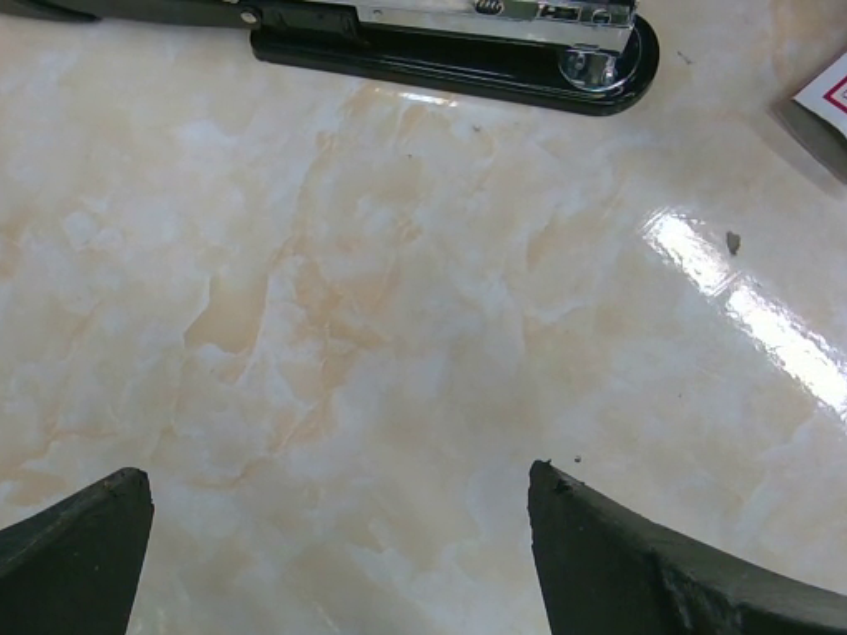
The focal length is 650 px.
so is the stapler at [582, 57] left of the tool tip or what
no
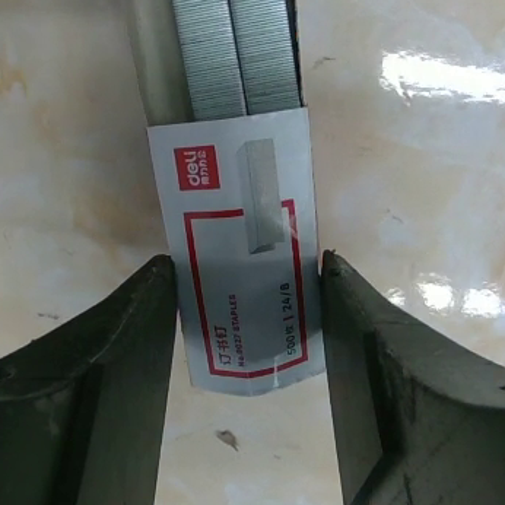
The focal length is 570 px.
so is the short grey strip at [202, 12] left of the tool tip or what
yes
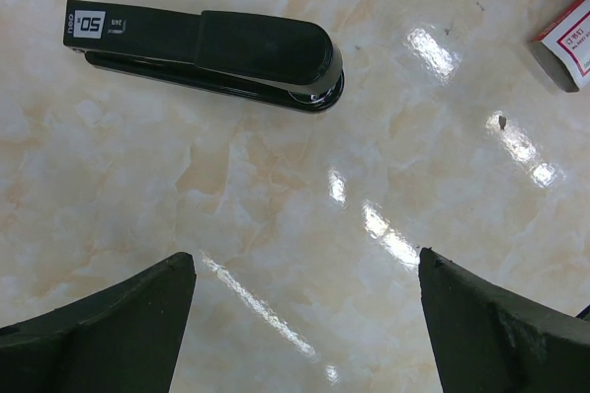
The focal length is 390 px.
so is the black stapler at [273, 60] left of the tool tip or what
yes
